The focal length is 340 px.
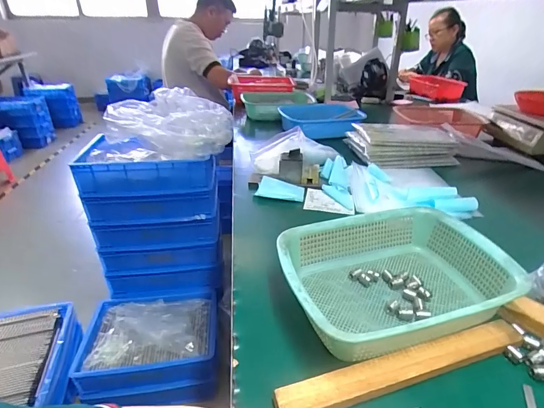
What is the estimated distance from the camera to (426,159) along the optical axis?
921mm

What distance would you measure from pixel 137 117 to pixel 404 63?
1.543 meters

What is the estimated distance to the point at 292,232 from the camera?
52.0cm

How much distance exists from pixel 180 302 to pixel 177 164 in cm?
50.6

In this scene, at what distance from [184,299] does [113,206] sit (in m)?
0.418

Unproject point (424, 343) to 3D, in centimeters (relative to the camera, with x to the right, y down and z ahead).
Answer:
(18.8, 17.3, 40.7)

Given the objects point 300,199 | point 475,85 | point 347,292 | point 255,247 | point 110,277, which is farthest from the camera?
point 475,85

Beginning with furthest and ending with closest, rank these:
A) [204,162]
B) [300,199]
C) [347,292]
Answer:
1. [204,162]
2. [300,199]
3. [347,292]

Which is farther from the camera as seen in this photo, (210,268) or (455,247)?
(210,268)

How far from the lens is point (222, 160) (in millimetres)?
1840

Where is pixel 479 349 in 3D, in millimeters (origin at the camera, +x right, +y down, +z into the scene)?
(255, 179, 402)

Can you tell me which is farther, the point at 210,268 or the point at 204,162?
the point at 210,268

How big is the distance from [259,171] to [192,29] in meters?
1.133

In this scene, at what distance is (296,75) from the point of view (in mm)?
2434

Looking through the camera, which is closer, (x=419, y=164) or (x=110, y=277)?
(x=419, y=164)

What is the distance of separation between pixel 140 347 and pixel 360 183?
0.820m

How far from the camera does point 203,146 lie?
112.5cm

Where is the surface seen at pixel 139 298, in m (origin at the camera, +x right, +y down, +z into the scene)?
(-0.466, 0.334, 1.224)

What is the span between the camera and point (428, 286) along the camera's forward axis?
1.668 feet

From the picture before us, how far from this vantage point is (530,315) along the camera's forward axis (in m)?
0.440

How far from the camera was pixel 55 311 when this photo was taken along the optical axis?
3.781 feet

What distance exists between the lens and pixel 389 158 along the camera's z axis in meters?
0.916

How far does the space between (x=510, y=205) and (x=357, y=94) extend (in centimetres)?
96.8
